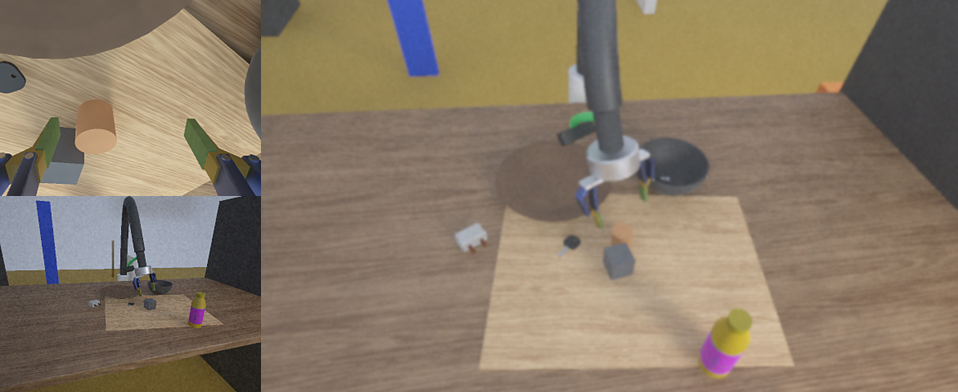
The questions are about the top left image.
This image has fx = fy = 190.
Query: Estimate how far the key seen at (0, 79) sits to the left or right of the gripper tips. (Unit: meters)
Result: 0.097m to the left
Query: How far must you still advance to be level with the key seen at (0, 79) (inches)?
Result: 1.0in
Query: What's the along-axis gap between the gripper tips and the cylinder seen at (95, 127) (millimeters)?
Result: 10mm
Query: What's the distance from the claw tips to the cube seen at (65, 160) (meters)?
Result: 0.069m
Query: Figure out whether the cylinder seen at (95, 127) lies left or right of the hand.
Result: left
